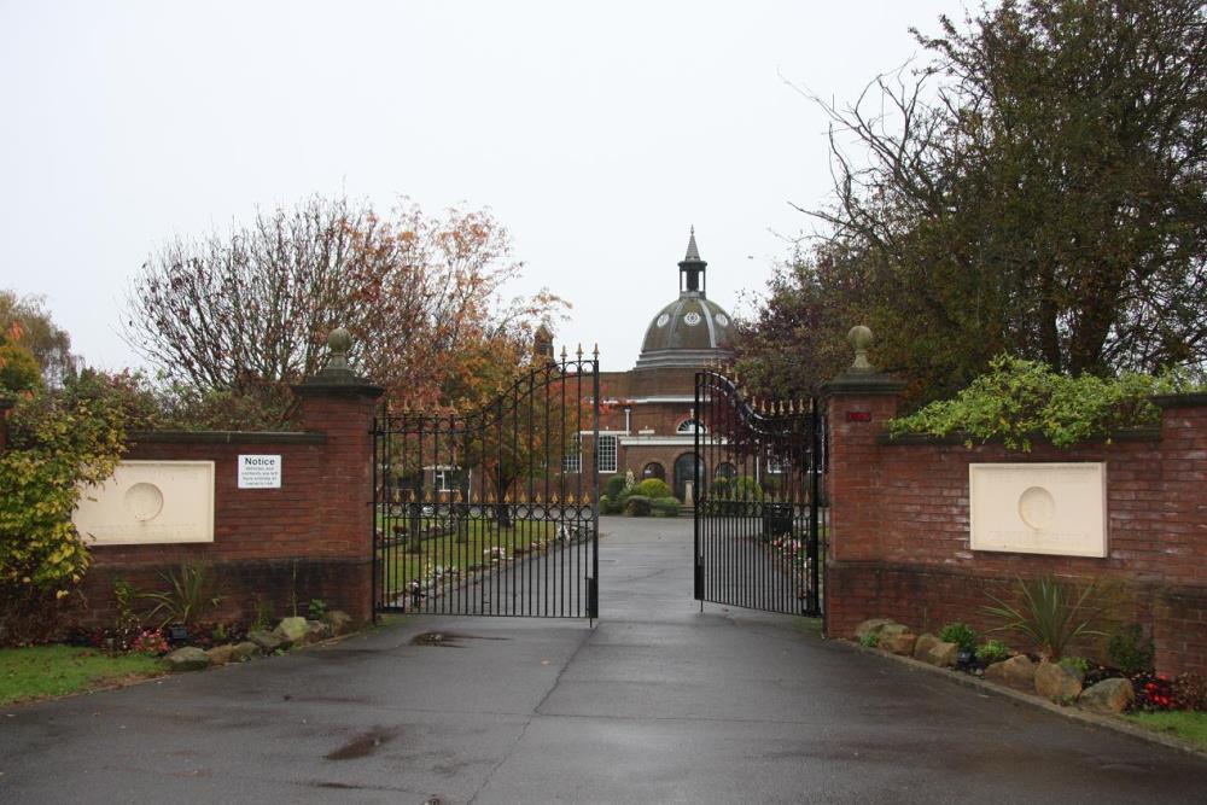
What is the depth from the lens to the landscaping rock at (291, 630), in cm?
1046.1
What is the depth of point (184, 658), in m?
9.125
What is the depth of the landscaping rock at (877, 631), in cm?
1061.7
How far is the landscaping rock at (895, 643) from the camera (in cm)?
1009.4
